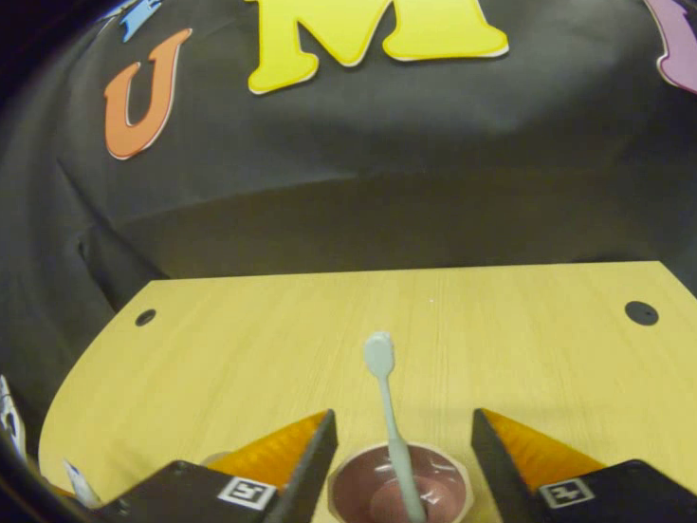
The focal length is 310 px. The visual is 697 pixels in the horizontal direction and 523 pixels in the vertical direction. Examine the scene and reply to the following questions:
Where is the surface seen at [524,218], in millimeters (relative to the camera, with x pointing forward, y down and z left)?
(388, -77, -243)

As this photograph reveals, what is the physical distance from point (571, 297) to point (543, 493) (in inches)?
14.62

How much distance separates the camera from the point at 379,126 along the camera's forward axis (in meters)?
0.371

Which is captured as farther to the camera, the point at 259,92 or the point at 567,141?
the point at 259,92

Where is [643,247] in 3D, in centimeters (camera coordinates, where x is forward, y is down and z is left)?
(34.1, -5.3, -46.9)

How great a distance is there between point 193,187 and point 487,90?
490 mm

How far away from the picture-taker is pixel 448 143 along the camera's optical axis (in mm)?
355

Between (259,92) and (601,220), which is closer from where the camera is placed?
(601,220)

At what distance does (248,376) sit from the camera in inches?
13.25

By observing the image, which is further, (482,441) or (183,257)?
(183,257)

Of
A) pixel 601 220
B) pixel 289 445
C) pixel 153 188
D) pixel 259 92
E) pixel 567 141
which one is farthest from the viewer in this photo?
pixel 153 188

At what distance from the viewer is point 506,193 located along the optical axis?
1.223 ft

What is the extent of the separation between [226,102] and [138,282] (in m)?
0.622

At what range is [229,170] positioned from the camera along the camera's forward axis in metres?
0.472

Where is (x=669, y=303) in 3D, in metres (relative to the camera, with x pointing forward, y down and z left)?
(0.256, 0.041, -0.434)

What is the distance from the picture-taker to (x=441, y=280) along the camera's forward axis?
0.438m

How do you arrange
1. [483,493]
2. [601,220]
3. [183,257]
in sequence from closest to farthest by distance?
[483,493]
[601,220]
[183,257]

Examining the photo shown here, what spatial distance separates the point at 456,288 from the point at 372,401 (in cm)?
22.2

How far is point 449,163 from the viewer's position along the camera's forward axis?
0.371 m

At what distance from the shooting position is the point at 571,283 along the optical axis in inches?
14.07

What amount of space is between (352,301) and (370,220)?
0.136 metres

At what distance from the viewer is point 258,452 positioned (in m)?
0.095

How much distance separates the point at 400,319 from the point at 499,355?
13.4 centimetres
